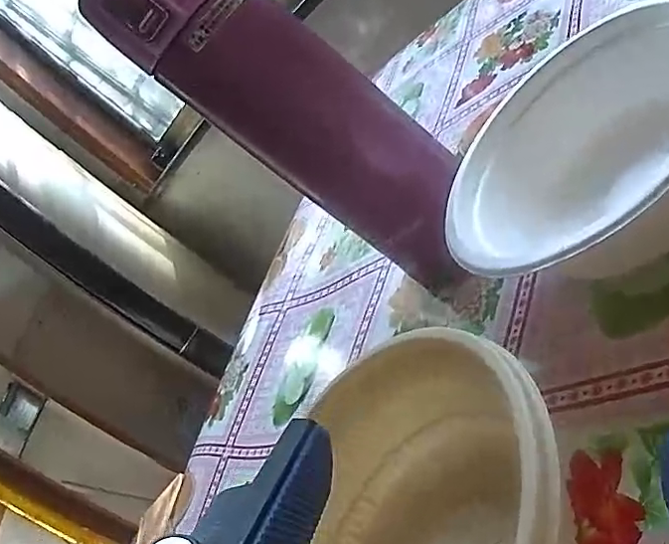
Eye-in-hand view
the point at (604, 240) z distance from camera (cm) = 15
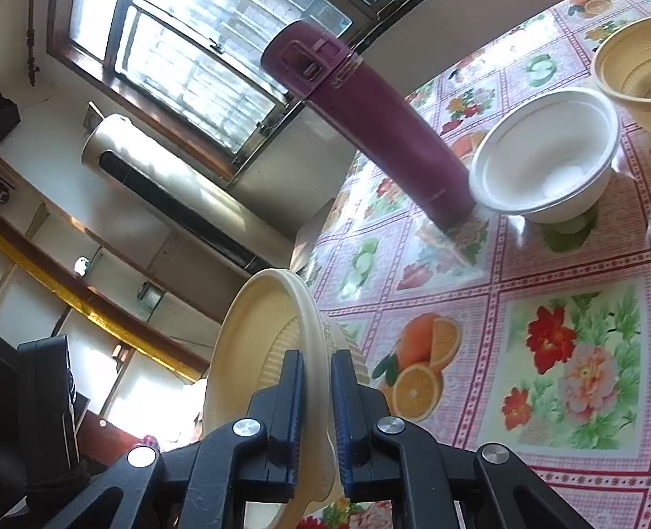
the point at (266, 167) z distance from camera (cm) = 187
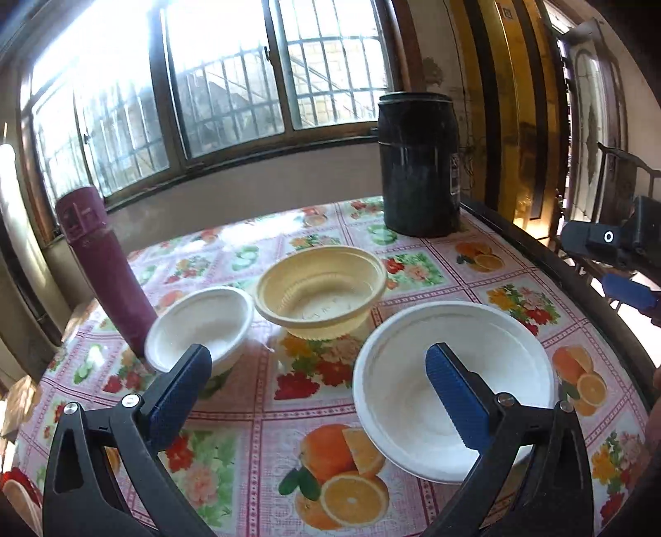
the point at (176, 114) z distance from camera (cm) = 102
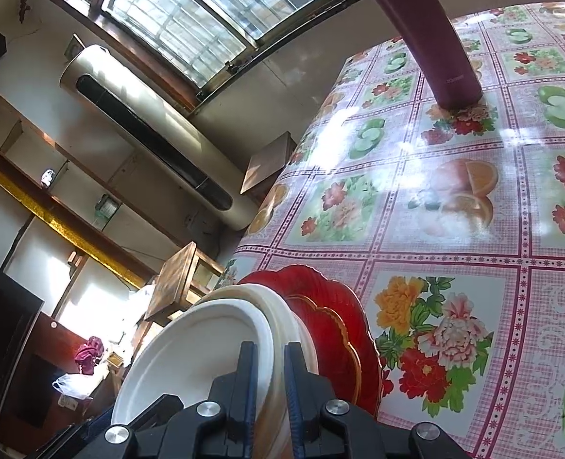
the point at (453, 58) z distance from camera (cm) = 24
